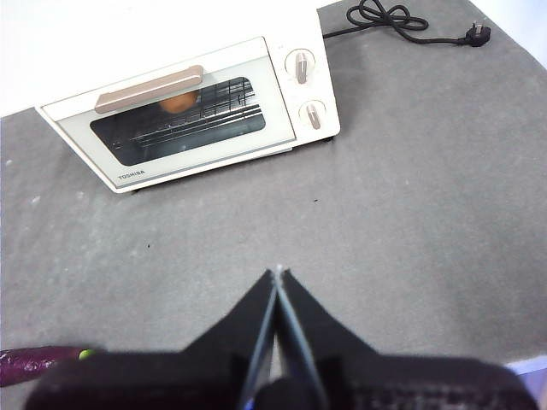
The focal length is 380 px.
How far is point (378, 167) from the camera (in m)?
0.53
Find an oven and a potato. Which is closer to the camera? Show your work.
Oven: at (197, 149), depth ~ 55.7 cm
Potato: at (177, 103), depth ~ 49.7 cm
Compare the depths: 49.7 < 55.7
Closer to the camera: potato
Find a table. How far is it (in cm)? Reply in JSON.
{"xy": [410, 213], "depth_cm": 47.5}
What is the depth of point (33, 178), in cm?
72.0
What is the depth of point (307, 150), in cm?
59.0
